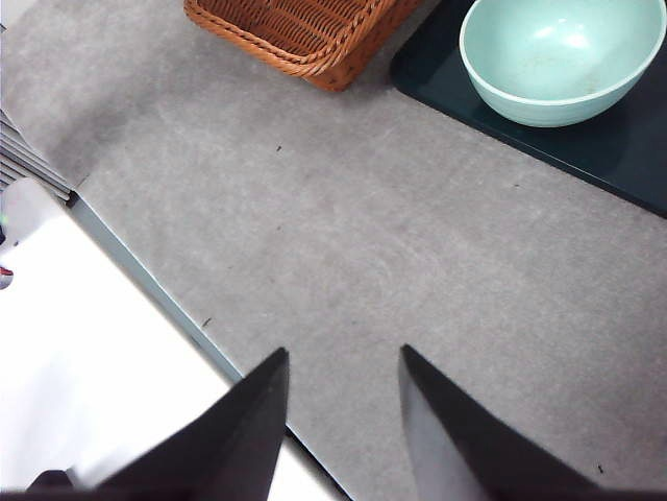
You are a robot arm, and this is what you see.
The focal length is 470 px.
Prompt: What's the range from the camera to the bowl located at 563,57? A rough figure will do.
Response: approx. 0.34 meters

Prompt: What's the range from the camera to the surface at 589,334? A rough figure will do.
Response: approx. 0.28 meters

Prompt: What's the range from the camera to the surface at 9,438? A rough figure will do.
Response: approx. 0.37 meters

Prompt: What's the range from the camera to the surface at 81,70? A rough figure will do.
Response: approx. 0.53 meters

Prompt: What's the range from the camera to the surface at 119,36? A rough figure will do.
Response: approx. 0.54 meters

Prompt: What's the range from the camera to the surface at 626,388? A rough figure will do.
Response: approx. 0.26 meters

